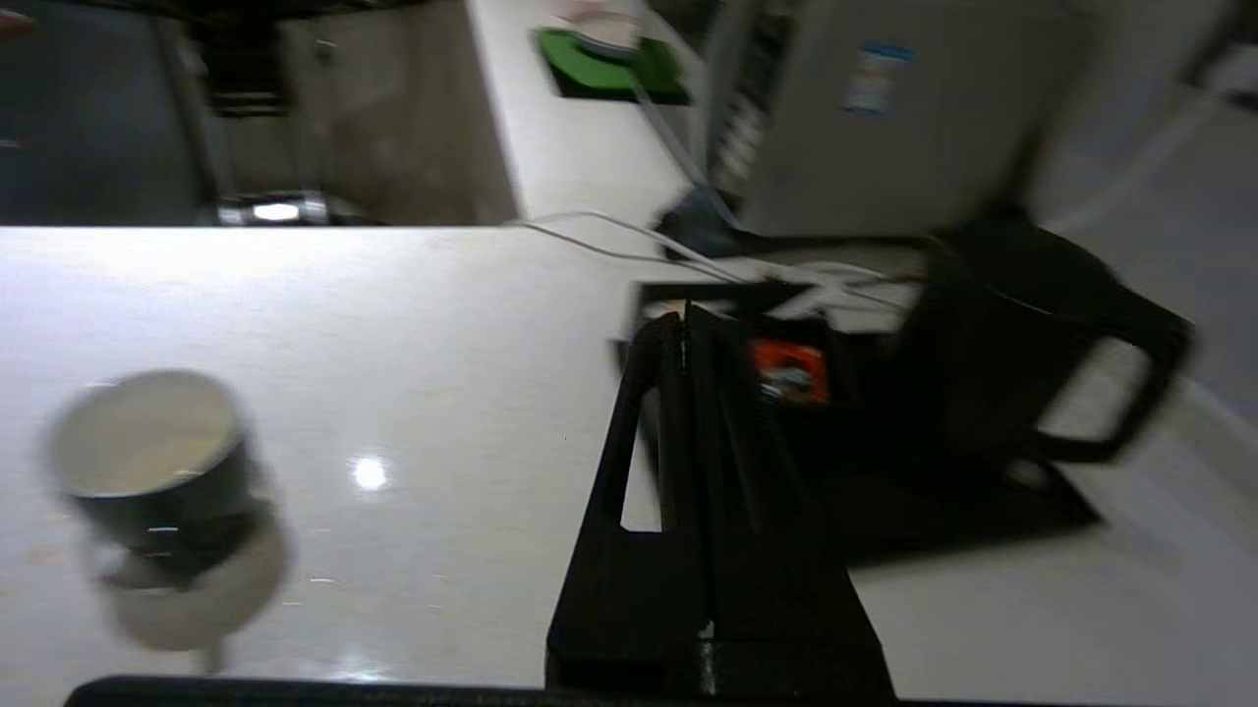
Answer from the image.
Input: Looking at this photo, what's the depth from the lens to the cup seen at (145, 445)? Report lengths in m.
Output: 0.349 m
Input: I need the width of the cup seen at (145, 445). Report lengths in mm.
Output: 115 mm
